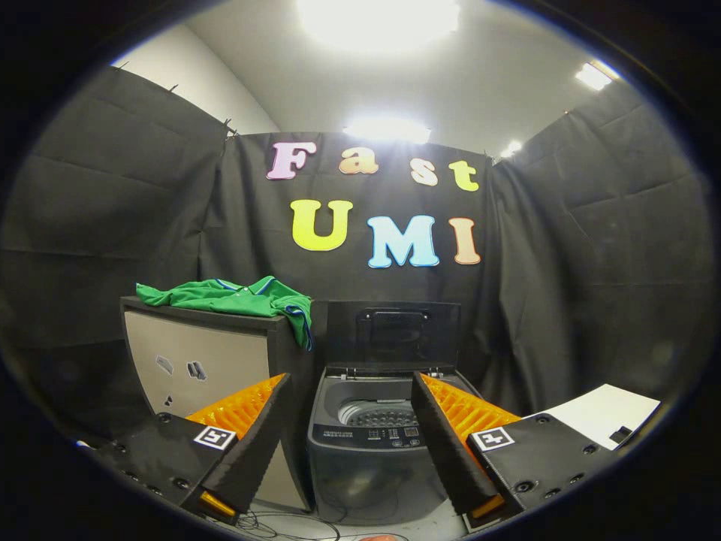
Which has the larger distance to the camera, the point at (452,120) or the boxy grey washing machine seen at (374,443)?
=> point at (452,120)
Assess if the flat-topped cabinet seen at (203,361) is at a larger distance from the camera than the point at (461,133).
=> nope
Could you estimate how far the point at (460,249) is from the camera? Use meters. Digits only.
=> 1.24
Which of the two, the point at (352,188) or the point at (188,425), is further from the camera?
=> point at (352,188)
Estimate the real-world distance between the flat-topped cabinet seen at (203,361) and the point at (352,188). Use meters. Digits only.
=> 1.19
